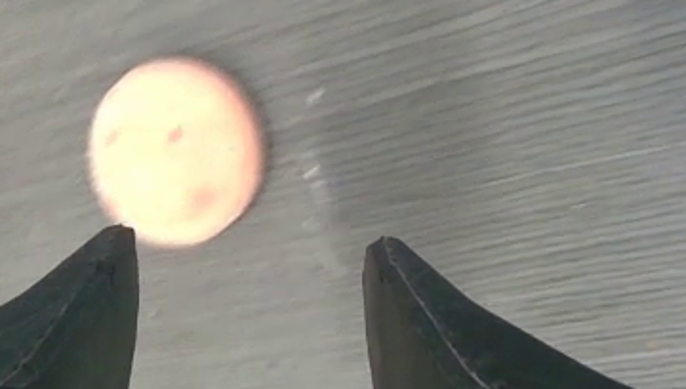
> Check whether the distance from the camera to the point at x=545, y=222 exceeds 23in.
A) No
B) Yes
A
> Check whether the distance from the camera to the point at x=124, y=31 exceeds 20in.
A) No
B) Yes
A
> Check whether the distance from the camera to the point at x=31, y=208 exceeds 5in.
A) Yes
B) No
A
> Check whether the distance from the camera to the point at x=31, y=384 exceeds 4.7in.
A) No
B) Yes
A
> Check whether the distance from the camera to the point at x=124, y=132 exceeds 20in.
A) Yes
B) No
B
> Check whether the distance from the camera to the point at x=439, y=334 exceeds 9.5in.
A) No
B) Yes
A
